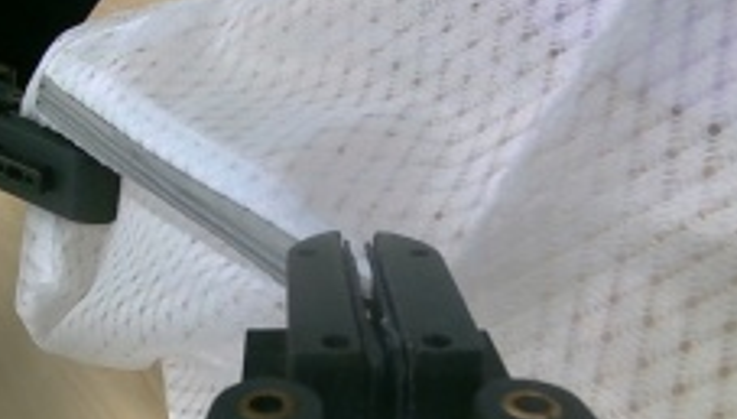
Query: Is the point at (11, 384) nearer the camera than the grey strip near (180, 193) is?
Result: no
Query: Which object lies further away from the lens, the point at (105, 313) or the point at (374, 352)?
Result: the point at (105, 313)
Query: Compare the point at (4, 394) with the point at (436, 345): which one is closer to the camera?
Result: the point at (436, 345)
